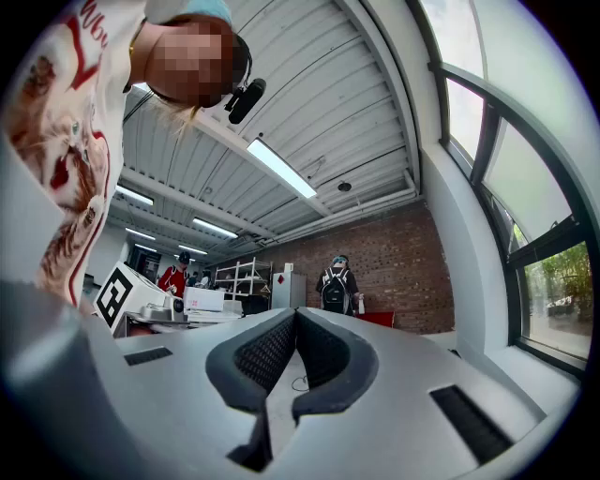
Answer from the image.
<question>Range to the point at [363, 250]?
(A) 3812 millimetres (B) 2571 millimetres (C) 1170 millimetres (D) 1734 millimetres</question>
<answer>B</answer>
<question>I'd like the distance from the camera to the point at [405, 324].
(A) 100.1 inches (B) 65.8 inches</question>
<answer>B</answer>
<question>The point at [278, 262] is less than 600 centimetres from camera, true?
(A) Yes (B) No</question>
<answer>A</answer>
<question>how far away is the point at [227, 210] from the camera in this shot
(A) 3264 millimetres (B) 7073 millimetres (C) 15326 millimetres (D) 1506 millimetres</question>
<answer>A</answer>
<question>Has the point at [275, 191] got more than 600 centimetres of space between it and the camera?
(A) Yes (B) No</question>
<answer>B</answer>
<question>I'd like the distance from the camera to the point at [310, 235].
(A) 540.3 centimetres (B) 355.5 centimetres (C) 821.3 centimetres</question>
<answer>B</answer>
